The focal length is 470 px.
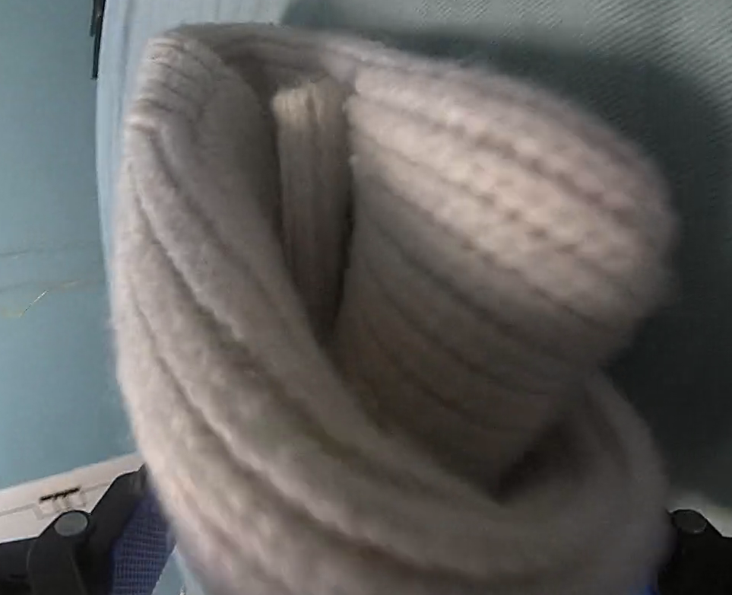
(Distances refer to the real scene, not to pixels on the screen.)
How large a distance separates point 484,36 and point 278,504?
5.38 inches

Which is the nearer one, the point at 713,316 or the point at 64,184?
the point at 713,316

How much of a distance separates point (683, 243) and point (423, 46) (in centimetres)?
10.7

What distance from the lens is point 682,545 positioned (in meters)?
0.070

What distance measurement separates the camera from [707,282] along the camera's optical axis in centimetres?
9.2

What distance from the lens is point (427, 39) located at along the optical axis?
0.478ft

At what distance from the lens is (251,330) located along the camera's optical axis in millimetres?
77

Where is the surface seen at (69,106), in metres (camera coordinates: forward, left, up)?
(1.499, 1.170, 0.752)

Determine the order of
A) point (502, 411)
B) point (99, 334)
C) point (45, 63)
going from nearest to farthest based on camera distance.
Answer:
point (502, 411), point (45, 63), point (99, 334)

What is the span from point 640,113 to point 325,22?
147 millimetres

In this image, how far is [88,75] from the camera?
149.0cm

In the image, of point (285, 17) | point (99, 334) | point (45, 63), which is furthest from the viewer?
point (99, 334)

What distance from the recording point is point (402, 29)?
0.154 metres

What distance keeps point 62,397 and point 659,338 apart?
2.437 metres

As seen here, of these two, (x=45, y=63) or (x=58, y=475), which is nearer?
(x=45, y=63)

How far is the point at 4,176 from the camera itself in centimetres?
143.9

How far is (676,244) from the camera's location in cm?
9.6

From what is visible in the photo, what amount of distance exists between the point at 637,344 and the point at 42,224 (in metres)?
2.073

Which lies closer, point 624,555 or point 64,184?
point 624,555

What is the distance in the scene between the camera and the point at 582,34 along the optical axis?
0.103m

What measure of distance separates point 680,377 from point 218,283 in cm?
10.9

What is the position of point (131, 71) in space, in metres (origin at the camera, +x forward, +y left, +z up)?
(0.515, 0.307, 0.294)

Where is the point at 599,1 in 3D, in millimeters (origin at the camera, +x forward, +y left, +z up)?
(96, -60, 78)
